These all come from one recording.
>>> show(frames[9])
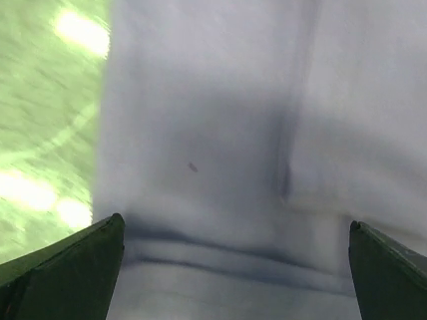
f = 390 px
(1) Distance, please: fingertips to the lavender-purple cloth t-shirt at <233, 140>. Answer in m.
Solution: Something like 0.040 m.
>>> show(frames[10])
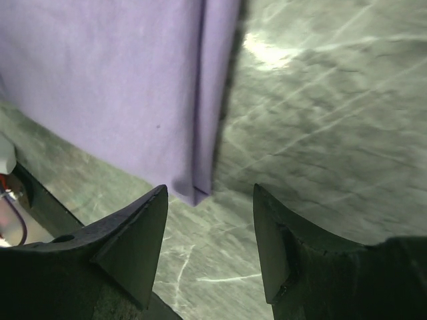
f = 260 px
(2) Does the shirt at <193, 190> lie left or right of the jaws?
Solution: Left, that's it.
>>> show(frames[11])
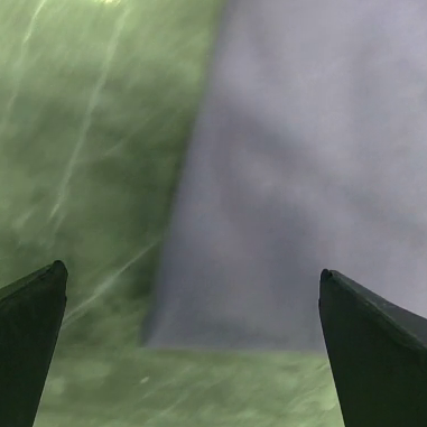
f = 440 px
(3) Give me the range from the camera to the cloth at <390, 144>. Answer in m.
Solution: 0.174 m from the camera.
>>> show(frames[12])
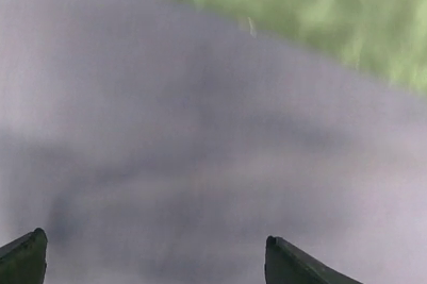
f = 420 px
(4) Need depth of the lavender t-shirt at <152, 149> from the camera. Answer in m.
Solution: The lavender t-shirt at <152, 149> sits about 0.158 m away.
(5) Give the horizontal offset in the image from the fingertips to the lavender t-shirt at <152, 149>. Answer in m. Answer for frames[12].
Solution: 0.002 m to the left or so.
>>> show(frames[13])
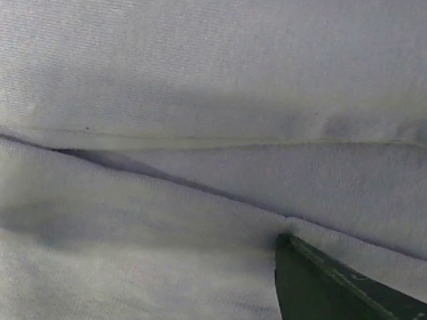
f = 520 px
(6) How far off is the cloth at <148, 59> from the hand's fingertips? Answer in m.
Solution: The gap is 0.052 m.
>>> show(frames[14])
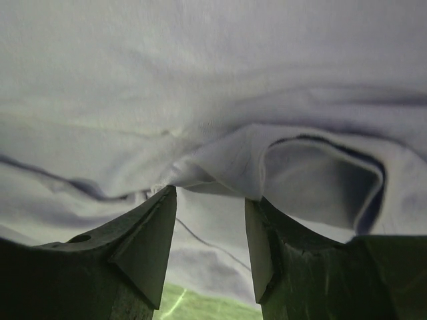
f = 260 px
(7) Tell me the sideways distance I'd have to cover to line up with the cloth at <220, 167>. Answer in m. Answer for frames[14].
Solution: My estimate is 0.006 m to the right.
